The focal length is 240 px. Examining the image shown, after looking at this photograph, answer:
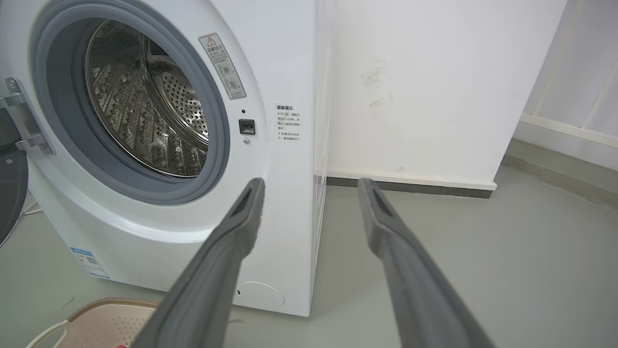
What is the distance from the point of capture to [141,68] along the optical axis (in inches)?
27.88

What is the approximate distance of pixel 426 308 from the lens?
0.06 metres

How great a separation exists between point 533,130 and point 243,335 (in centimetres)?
157.5

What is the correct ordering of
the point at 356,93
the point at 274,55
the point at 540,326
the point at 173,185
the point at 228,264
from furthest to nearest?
the point at 356,93 > the point at 540,326 > the point at 173,185 > the point at 274,55 > the point at 228,264

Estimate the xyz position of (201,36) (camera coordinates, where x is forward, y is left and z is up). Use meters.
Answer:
(0.290, 0.130, 0.166)

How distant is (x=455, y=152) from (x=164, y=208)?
95.3 cm

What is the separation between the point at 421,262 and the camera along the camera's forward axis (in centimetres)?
7.0

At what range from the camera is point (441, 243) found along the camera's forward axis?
0.77 metres

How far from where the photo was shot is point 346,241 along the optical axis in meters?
0.79

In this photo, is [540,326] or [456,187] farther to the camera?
[456,187]

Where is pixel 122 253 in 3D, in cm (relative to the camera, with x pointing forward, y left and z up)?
(53.4, 42.5, -19.1)

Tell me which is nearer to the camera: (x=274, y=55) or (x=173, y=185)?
(x=274, y=55)

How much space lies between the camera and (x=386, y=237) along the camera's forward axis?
0.08m

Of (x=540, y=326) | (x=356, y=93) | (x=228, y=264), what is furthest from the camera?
(x=356, y=93)

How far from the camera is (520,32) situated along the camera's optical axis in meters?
0.67

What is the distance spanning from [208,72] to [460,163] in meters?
0.94

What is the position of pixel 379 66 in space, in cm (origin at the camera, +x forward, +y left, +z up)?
(79.2, -24.4, 35.2)

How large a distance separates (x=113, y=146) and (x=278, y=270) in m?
0.44

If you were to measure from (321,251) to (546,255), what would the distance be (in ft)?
2.31

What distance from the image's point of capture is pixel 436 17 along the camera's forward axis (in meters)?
0.69

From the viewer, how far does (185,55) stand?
0.30 meters

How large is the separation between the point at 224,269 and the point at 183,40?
0.33 m
